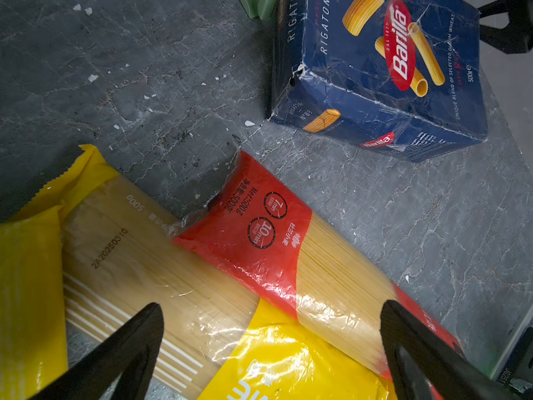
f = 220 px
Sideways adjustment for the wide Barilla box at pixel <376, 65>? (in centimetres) Right by 8.8 centimetres.
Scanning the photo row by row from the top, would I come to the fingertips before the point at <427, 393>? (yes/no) Yes.
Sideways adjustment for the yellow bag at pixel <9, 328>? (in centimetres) Left by 12.8 centimetres.
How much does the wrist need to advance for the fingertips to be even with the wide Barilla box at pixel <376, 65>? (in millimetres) 145 millimetres.
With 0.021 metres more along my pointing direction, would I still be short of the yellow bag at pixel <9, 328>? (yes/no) No.
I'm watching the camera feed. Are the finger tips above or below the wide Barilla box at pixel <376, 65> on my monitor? Below.
